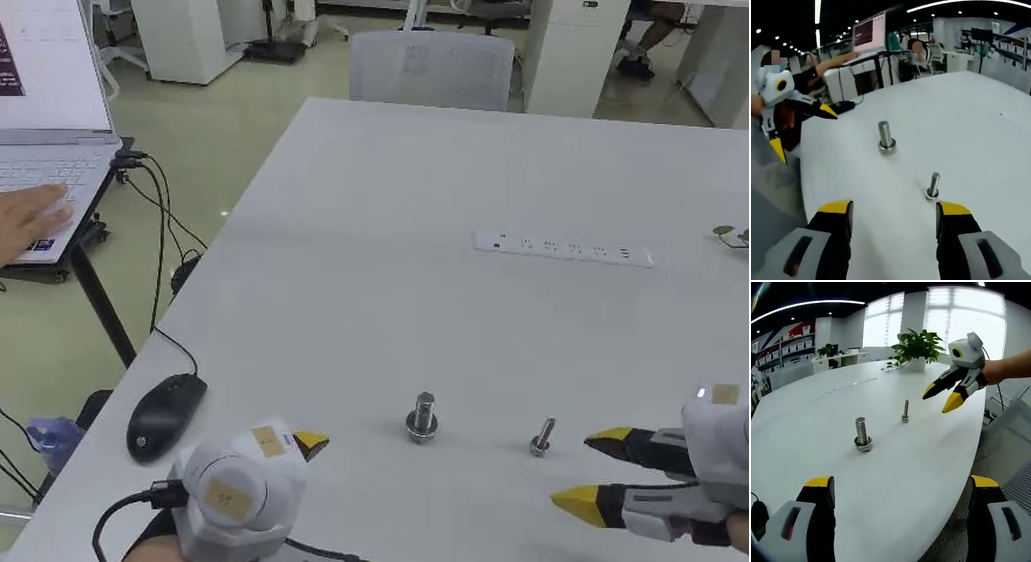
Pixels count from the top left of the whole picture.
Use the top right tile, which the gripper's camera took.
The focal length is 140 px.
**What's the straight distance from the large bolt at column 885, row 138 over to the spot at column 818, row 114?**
Approx. 6.5 in

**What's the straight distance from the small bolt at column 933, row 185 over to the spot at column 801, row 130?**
Approx. 18.9 in

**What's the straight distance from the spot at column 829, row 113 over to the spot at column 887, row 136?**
Approx. 5.7 in

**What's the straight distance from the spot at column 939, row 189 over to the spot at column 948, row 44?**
Approx. 177.6 in

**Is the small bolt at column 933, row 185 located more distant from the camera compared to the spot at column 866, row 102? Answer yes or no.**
No

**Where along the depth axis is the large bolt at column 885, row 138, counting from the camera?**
Approx. 10.2 in

